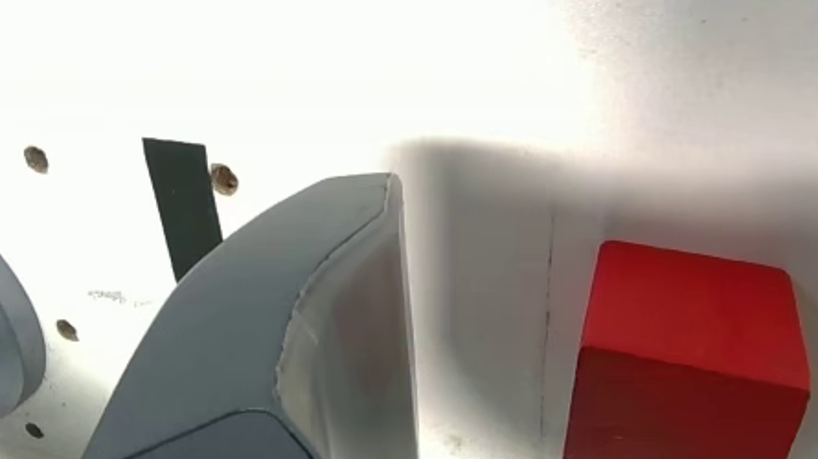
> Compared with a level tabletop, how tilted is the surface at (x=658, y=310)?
around 88°
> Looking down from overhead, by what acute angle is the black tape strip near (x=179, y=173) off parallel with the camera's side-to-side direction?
around 87°
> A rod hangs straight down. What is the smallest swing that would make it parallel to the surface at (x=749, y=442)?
around 85°
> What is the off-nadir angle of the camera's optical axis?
around 35°
